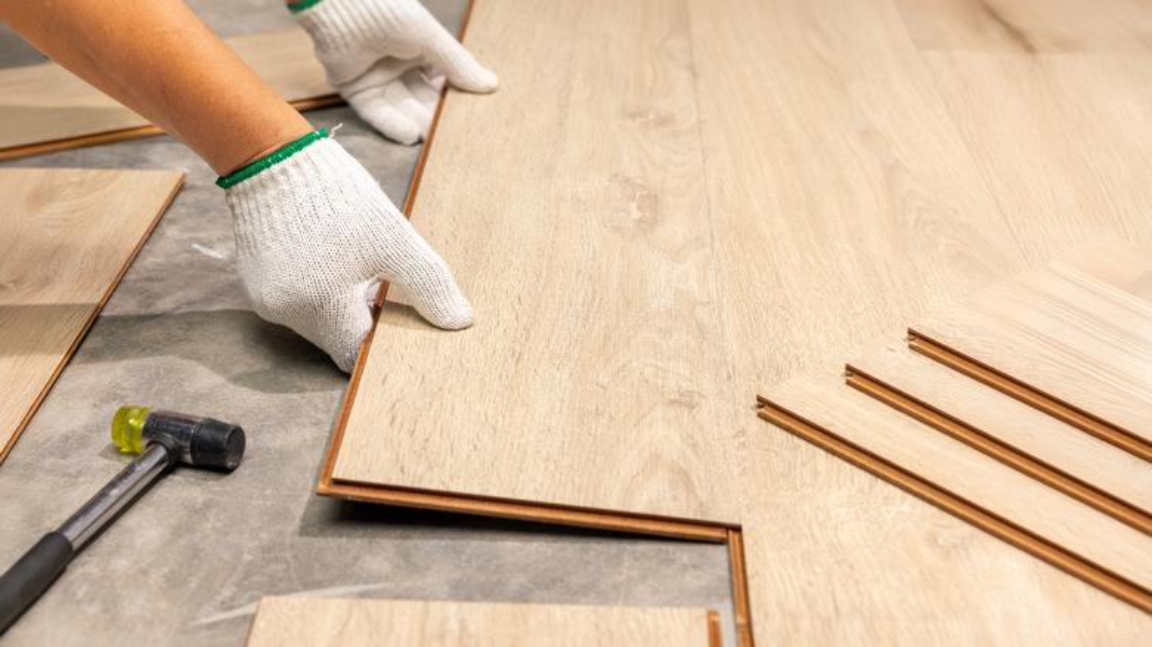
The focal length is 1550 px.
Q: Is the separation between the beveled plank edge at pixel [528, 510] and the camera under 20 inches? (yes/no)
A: No
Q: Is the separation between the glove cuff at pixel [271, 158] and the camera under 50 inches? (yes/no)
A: Yes
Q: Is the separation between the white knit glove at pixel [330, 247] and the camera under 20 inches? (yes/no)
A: No
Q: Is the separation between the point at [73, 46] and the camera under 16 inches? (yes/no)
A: No
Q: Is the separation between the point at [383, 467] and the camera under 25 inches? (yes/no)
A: No
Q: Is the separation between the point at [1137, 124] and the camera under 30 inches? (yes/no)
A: No
